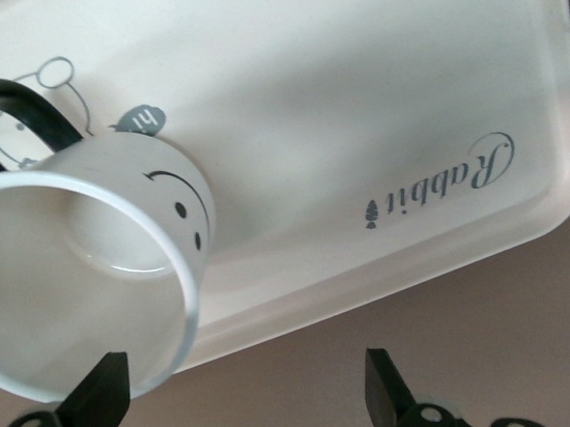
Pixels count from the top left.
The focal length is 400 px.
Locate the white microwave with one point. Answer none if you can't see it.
none
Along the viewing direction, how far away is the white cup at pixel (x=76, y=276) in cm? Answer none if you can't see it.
20.2 centimetres
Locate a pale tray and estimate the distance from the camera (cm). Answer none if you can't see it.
(x=354, y=110), 20.2 centimetres
